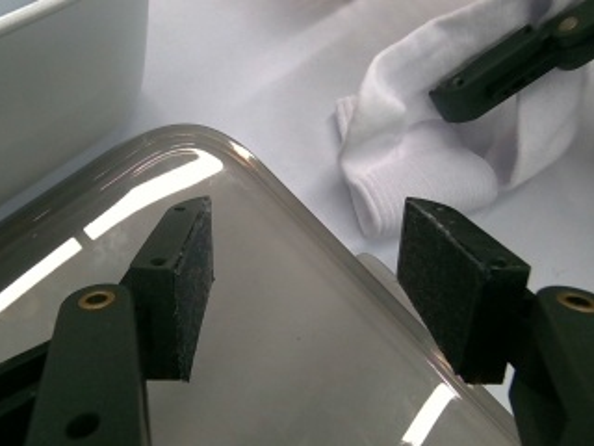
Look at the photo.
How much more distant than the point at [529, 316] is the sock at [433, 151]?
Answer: Just about 11.9 cm.
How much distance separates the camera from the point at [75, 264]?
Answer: It's roughly 13.7 cm from the lens.
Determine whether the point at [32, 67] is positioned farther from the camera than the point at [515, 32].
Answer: no
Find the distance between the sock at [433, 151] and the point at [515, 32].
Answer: Close to 5.4 cm.
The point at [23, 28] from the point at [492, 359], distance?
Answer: Around 11.4 cm.
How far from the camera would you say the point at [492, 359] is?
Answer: 7.4 cm from the camera.
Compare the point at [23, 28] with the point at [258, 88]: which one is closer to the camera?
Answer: Closer: the point at [23, 28]
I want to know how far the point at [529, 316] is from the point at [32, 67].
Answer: Straight line: 11.8 cm.
